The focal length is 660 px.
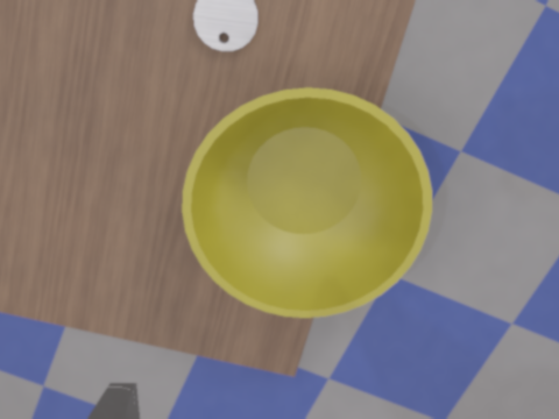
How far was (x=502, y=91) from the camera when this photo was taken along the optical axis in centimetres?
24.3

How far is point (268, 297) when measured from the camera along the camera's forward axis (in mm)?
245

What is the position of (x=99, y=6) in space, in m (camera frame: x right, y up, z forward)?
(-0.063, 0.071, 0.231)

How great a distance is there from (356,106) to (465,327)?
0.121 metres

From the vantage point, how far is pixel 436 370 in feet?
0.957

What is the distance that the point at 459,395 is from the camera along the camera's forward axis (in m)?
0.297

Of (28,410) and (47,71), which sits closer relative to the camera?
(47,71)

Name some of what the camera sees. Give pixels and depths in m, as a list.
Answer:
- bowl [306,203]: 0.256 m

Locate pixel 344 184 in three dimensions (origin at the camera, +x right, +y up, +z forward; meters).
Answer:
(0.025, 0.010, 0.253)

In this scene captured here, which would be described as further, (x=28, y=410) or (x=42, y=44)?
(x=28, y=410)

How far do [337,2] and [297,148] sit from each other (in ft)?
0.175

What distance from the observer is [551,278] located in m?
0.273

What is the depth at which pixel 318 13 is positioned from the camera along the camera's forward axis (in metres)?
0.232

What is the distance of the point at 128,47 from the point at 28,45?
0.120 feet

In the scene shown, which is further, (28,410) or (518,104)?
(28,410)

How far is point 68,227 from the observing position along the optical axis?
0.265 m

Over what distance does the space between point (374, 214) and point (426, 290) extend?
0.047 meters

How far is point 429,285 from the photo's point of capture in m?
0.275
